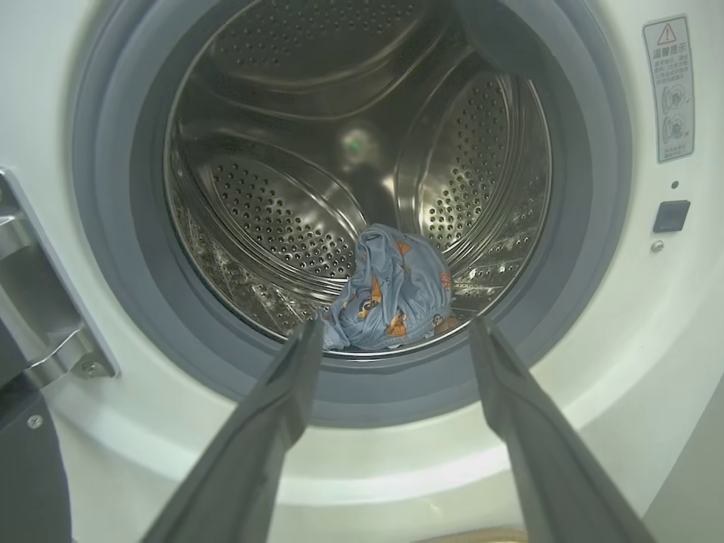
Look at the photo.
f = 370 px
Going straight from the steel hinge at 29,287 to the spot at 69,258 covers 1.0 inches.
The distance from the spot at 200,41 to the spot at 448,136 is 15.5 inches.
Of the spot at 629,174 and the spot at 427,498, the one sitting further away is the spot at 427,498.
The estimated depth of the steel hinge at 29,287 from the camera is 8.5 inches.
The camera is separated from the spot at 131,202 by 8.2 inches.
